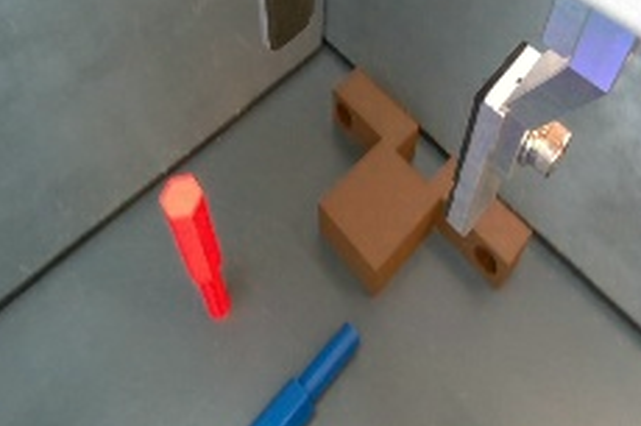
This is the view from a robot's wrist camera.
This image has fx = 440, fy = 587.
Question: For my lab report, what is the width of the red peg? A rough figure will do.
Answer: 0.02 meters

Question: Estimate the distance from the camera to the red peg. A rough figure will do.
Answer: 0.23 meters

